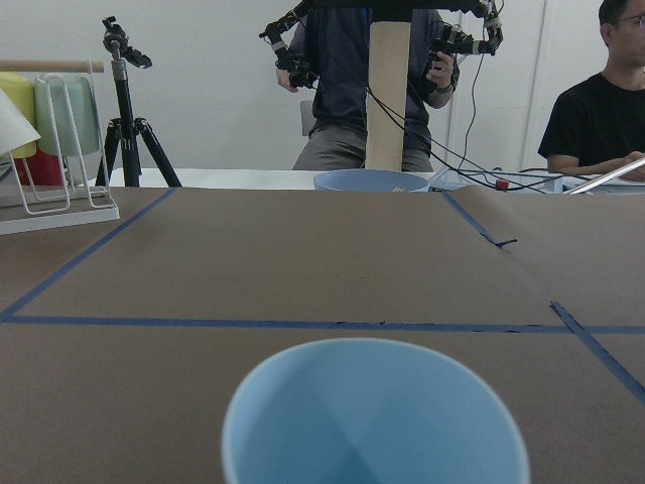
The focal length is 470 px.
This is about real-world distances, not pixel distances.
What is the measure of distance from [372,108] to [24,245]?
952mm

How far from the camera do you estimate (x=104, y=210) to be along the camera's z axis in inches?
21.18

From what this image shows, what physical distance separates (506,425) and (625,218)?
536 mm

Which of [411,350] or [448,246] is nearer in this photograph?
[411,350]

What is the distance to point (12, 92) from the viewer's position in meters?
0.49

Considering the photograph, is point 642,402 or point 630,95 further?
point 630,95

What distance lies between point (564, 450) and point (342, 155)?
133.5cm

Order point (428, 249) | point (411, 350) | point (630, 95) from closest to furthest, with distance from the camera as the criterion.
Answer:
point (411, 350) < point (428, 249) < point (630, 95)

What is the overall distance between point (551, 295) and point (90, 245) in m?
0.43

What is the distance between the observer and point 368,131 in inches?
50.20

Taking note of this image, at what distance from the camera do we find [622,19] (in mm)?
1479

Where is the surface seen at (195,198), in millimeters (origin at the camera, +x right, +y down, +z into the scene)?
(-177, -64, 648)

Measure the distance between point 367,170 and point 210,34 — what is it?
1.83 meters

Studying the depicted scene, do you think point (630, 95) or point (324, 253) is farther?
point (630, 95)

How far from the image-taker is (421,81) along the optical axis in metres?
1.56

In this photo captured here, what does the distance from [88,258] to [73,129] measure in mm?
185

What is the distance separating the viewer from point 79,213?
0.53 metres

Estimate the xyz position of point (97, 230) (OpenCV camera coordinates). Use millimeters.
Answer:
(-246, -16, 510)

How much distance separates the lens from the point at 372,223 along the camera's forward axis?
21.64 inches

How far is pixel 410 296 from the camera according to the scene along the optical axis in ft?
1.21

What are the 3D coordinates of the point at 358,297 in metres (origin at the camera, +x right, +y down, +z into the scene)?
(0.027, 0.042, 0.365)

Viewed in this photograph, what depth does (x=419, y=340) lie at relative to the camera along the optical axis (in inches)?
12.14

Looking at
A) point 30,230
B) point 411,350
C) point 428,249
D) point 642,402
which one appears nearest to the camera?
point 411,350
